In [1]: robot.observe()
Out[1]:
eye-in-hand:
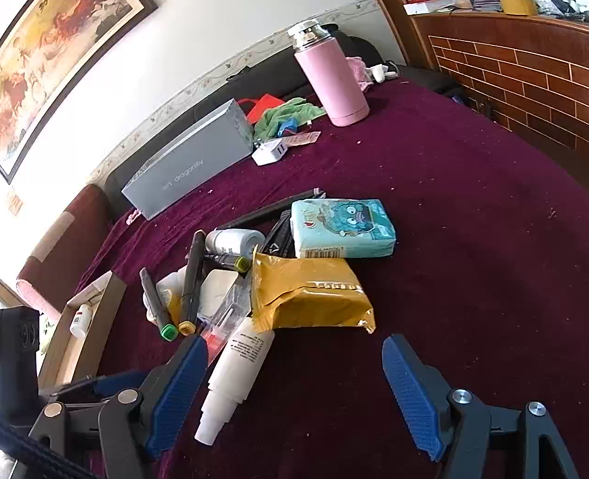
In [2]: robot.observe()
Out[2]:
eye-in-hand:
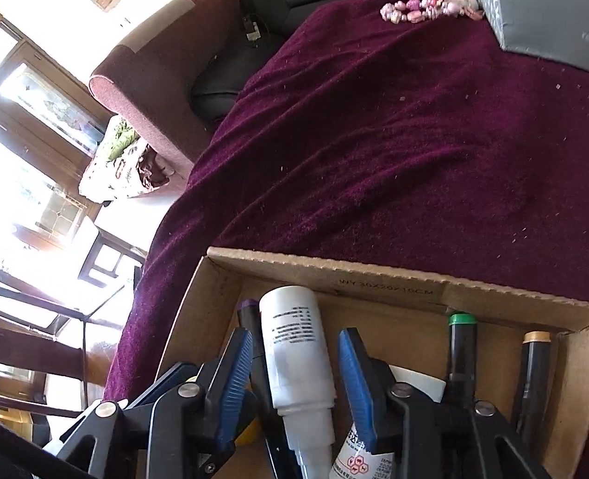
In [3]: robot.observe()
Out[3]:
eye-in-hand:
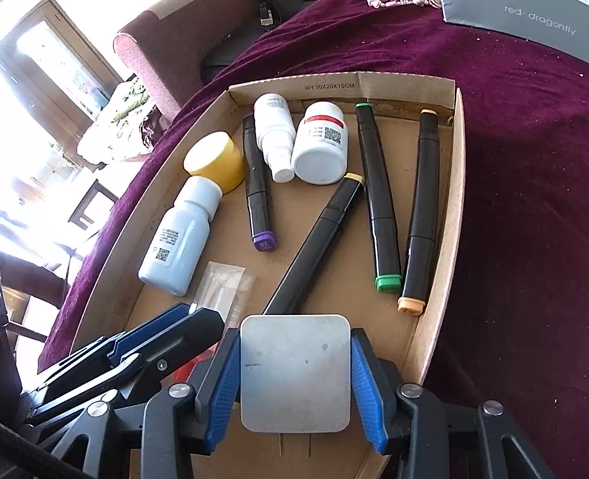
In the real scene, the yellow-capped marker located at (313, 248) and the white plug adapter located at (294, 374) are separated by 6.6 cm, point to point.
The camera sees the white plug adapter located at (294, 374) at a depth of 9.8 cm.
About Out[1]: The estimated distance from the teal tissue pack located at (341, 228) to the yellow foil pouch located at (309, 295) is 6.6 cm.
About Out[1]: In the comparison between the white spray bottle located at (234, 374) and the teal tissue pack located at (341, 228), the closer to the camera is the white spray bottle.
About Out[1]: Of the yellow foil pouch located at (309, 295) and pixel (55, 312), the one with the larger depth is pixel (55, 312).
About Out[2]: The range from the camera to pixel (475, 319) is 10.1 cm.
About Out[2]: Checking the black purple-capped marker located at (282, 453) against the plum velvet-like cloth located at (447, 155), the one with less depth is the black purple-capped marker.
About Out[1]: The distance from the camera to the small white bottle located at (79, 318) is 36.0 cm.
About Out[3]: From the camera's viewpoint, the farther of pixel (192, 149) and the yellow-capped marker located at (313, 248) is pixel (192, 149).
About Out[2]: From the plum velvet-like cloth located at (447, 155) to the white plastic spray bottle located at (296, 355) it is 14.3 cm.
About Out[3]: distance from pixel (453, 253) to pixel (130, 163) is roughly 221.5 cm
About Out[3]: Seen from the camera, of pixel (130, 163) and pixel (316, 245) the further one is pixel (130, 163).
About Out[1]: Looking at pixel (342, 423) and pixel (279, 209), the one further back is pixel (279, 209).
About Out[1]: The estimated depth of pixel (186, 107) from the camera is 152.0 cm.
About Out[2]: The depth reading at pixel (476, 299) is 9.0 cm.
